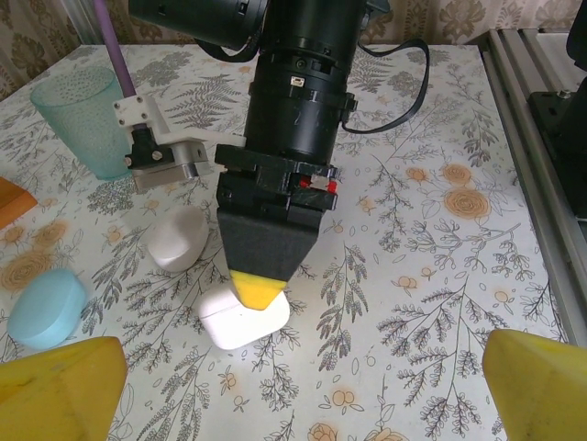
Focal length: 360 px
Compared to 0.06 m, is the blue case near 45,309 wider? no
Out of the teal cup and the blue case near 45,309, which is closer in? the blue case
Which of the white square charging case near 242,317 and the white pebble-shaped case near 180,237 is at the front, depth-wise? the white square charging case
